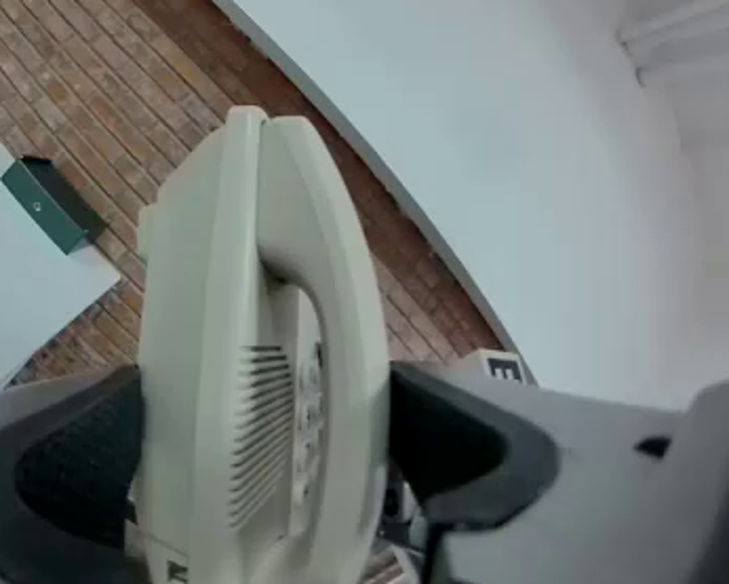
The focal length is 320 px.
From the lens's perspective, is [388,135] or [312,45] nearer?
[312,45]

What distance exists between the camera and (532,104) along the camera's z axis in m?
0.836

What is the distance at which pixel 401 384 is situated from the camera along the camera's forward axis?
0.267ft

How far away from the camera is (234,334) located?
2.88 inches

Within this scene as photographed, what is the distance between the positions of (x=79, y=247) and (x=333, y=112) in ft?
2.287

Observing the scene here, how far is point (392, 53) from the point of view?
2.125 feet

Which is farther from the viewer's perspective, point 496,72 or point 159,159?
point 496,72

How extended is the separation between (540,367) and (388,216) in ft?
2.659

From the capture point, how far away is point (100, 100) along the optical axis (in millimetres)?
509

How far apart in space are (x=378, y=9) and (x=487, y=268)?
752 millimetres

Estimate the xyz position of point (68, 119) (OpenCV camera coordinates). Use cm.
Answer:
(-72.7, -40.9, 48.6)

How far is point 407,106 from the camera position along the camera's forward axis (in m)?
0.702

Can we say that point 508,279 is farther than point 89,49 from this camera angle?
Yes

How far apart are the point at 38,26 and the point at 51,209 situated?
0.574 metres

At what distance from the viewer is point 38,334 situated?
345mm

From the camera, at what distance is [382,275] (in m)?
0.977

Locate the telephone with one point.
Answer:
(258,386)

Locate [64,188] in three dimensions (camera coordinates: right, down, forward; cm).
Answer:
(-69.9, -21.4, 50.5)
